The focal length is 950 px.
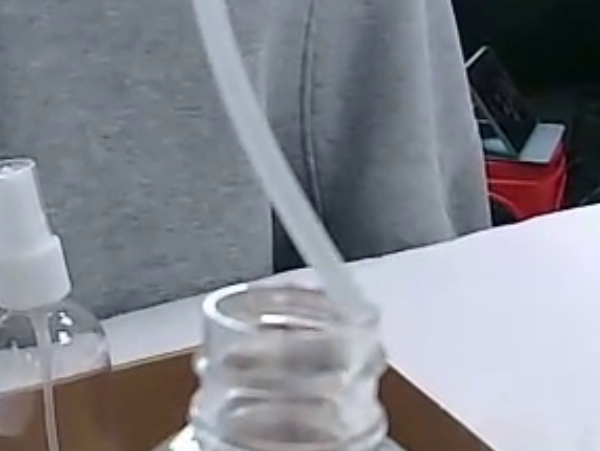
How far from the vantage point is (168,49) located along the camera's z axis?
50.7 cm

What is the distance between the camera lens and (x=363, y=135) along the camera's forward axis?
0.594 m

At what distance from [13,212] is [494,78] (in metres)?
1.313

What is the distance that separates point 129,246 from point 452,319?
182 mm

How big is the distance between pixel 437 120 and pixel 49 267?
1.188ft

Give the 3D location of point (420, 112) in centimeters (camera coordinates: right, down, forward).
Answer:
(7.3, -6.8, 59.4)

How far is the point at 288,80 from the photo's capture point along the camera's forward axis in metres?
0.559

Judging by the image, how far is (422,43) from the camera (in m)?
0.590

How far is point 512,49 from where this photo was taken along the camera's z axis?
76.88 inches

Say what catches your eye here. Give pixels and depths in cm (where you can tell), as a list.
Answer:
- cardboard box (120,416)
- capped bottle (40,334): 31.3 cm

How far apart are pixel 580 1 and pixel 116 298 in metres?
1.638

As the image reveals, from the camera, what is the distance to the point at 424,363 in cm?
48.2

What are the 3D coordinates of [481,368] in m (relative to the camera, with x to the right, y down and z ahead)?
(0.090, 0.071, 0.475)

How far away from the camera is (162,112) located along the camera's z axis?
51.1cm

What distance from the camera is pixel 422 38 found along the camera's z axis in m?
0.590
